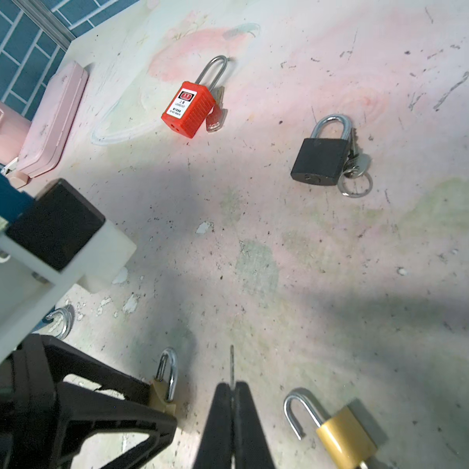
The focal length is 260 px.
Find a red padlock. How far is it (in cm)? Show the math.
Location: (193, 103)
Endpoints: (183, 82), (215, 104)
Span in pixels = sqrt((215 - 183)^2 + (104 - 82)^2) = 39 px
Physical span: about 4.2 cm
Depth = focal length * physical span / span in pixels = 260 * 4.2 / 39 = 28.0 cm
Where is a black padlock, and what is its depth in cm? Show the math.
Location: (323, 153)
Endpoints: (309, 184), (343, 115)
Span in pixels = sqrt((343 - 309)^2 + (184 - 115)^2) = 77 px
Physical span: about 5.3 cm
Depth = focal length * physical span / span in pixels = 260 * 5.3 / 77 = 17.9 cm
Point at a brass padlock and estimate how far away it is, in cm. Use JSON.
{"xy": [349, 445], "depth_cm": 12.4}
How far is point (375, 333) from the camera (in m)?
0.142
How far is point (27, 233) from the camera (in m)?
0.100
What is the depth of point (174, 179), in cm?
26.8
